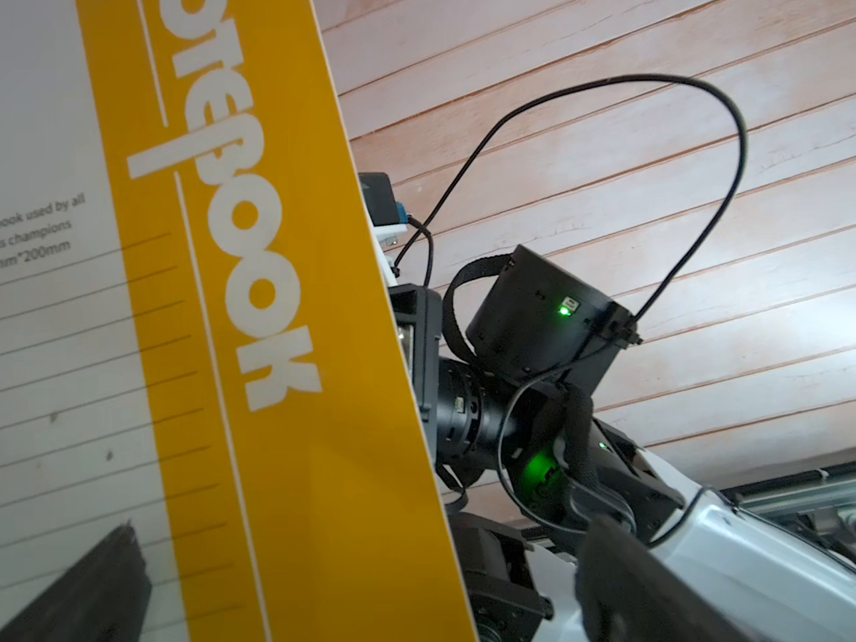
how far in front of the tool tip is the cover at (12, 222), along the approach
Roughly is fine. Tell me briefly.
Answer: 0.04 meters forward.
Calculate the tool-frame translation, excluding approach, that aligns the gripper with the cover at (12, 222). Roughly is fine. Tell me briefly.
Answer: It's 0.09 meters to the left and 0.05 meters up.
